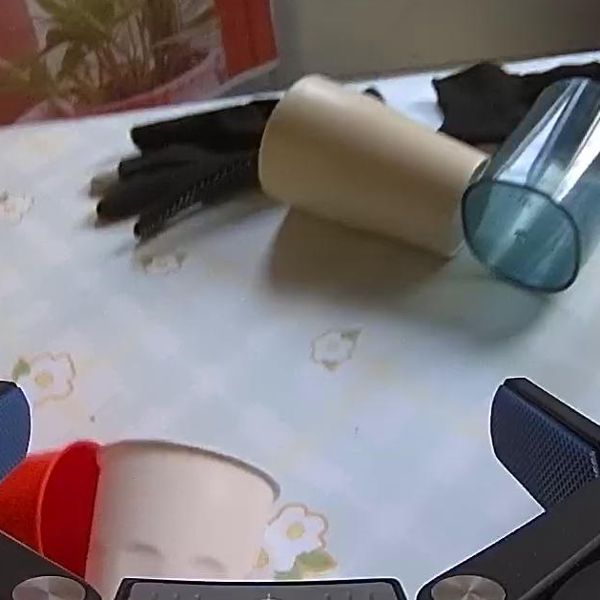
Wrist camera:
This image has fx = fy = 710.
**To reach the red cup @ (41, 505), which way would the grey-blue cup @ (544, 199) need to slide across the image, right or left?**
left

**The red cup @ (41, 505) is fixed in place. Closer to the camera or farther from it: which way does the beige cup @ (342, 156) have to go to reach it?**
closer

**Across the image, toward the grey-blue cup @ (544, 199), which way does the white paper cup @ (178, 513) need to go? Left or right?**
right

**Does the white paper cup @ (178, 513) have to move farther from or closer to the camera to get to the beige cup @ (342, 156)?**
farther

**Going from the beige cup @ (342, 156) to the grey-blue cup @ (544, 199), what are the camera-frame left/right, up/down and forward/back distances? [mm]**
80 mm right, 22 mm down and 60 mm back

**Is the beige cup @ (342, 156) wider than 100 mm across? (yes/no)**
no

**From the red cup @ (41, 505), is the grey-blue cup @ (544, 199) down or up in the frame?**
up

